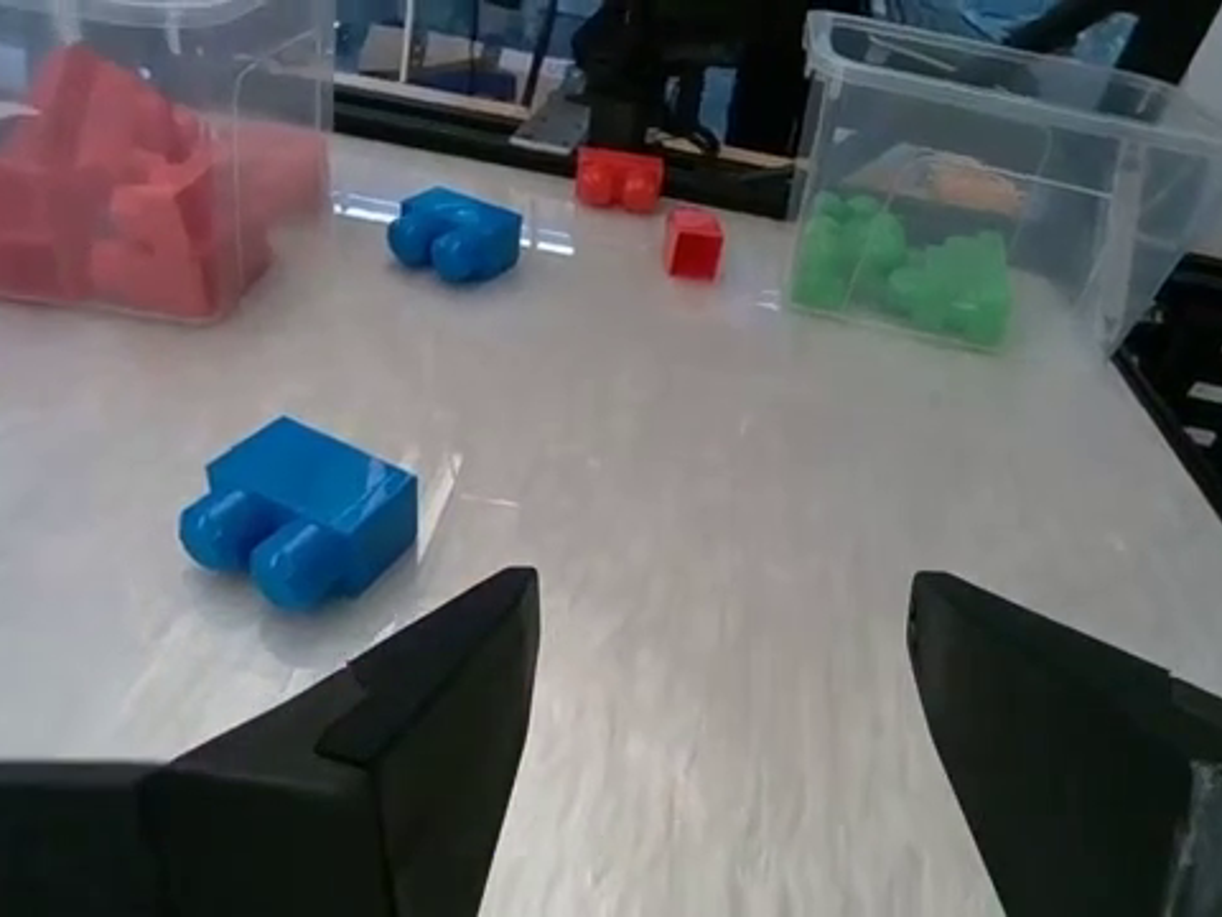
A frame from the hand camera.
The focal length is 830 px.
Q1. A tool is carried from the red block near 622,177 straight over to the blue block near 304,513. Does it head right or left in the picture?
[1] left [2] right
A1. 1

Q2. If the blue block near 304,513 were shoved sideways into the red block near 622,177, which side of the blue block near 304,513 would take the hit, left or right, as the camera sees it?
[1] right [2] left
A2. 1

